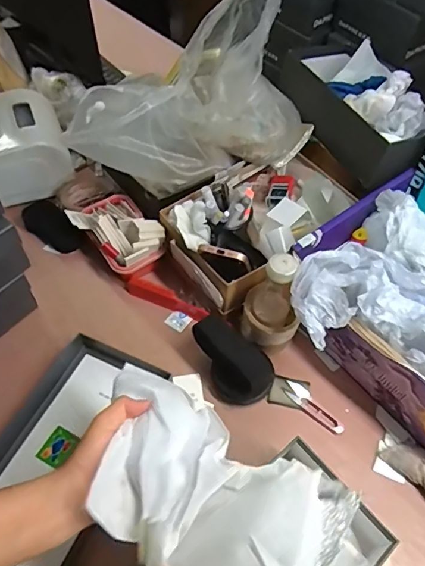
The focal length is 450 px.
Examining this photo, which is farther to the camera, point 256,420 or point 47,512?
point 256,420

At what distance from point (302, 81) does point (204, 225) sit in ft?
1.320

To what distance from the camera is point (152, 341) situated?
72.4cm

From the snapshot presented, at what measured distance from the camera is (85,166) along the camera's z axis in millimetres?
953

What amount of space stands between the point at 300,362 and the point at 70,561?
403mm

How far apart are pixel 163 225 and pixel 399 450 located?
49.1cm

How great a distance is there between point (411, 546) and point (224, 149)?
666 mm

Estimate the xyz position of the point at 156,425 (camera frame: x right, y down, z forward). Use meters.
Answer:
(-0.053, 0.135, 0.426)

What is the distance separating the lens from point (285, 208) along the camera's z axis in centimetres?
77.4

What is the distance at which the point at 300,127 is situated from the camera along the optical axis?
0.831 meters

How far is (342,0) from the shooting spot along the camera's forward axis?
890 mm

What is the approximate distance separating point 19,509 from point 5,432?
0.283m

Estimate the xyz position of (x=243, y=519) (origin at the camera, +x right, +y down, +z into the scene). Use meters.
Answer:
(0.025, 0.192, 0.364)

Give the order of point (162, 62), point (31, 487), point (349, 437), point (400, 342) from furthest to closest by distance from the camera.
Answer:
point (162, 62)
point (349, 437)
point (400, 342)
point (31, 487)

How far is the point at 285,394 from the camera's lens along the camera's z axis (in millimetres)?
671

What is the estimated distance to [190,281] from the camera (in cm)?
81.7

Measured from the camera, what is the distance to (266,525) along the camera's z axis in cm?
34.7

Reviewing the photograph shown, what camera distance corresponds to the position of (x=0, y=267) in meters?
0.633

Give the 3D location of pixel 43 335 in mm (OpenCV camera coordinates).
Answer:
(-273, 85, 741)

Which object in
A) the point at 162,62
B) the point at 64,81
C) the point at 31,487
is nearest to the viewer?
the point at 31,487

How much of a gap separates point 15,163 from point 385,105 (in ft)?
2.094

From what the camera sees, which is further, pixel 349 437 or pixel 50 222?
pixel 50 222

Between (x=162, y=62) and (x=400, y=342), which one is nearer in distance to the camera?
(x=400, y=342)
